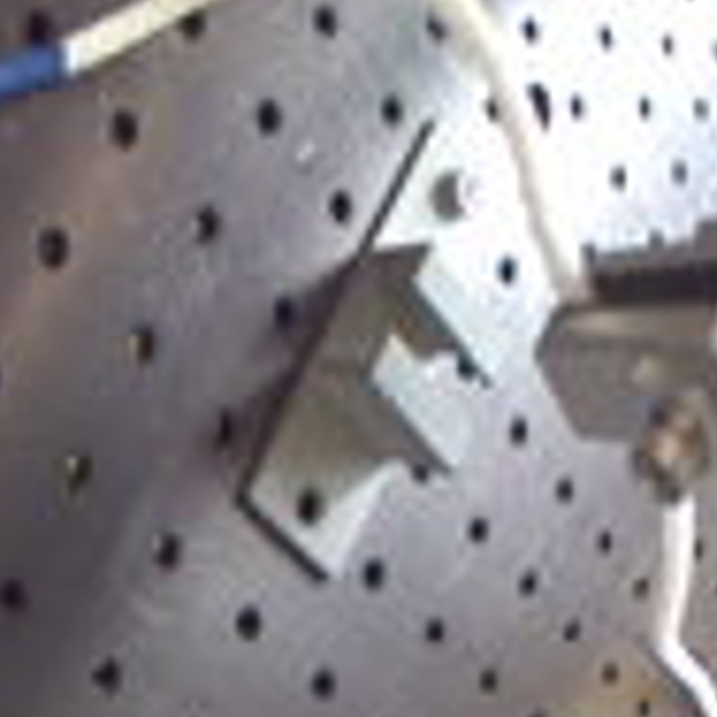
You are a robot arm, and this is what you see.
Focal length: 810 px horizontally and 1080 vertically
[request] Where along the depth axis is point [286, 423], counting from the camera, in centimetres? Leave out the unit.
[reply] 18.3
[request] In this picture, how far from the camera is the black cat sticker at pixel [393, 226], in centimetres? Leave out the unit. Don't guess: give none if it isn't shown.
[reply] none
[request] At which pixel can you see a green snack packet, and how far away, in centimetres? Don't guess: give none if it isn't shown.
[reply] none
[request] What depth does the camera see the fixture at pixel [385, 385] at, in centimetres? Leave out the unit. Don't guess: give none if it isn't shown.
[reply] 16.6
